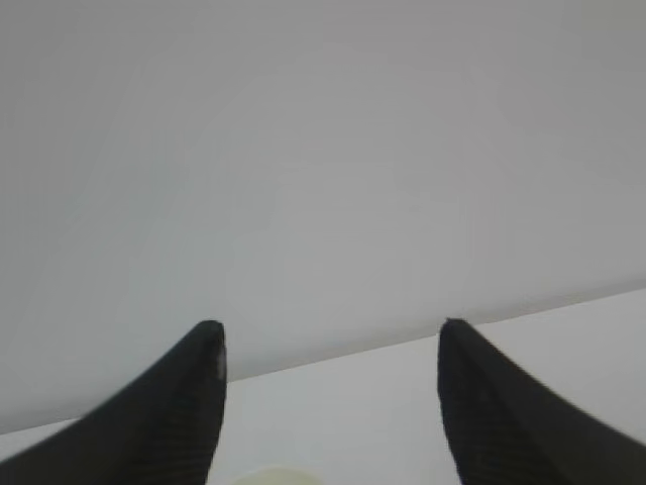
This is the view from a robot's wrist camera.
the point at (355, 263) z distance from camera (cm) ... 47.2
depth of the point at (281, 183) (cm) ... 41.9
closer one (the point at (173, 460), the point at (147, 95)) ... point at (173, 460)
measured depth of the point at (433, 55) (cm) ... 40.7
